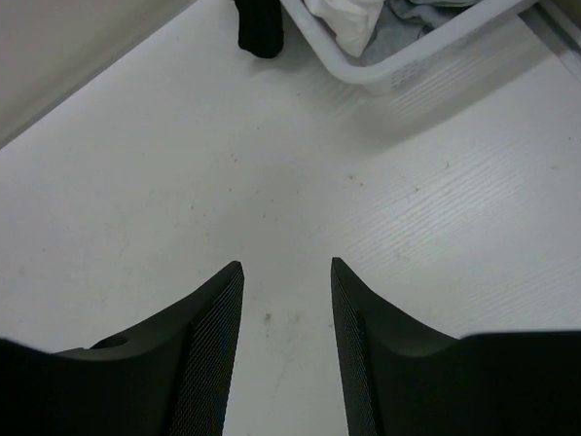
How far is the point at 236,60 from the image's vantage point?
1.584 ft

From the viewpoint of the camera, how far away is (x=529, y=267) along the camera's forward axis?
0.33 m

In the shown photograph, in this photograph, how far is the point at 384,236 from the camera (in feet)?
1.24

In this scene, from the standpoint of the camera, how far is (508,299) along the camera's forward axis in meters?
0.33

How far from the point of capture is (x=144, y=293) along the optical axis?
0.46m

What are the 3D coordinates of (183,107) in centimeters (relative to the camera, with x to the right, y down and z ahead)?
(-13.8, -14.2, 49.5)

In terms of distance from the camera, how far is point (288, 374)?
1.252ft

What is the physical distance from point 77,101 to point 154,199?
22.2 cm

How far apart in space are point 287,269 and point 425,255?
140mm

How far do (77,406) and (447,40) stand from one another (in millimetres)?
332

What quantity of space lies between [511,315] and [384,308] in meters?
0.30

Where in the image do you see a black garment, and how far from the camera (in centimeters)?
[256, 20], 40.0 centimeters

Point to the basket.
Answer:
(423, 64)

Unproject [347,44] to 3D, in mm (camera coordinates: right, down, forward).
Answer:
(57, -173, 378)

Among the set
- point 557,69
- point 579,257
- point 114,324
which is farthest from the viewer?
point 114,324

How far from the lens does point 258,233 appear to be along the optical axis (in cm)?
42.4

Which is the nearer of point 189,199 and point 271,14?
point 271,14

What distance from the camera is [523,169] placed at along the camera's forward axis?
1.148 feet

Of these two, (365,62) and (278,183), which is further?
(278,183)
